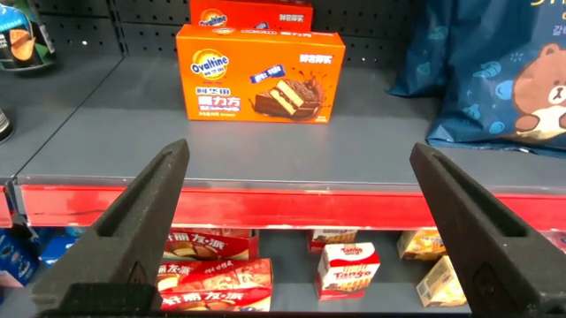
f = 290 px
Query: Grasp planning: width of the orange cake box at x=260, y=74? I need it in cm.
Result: Around 10.1 centimetres
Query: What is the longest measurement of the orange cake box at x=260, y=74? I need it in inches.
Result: Around 6.7 inches
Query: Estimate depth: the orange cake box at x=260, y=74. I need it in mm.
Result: Around 312 millimetres
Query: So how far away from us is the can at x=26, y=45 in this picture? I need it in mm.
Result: Around 372 millimetres
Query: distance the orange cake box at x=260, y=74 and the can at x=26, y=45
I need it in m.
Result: Around 0.313 metres
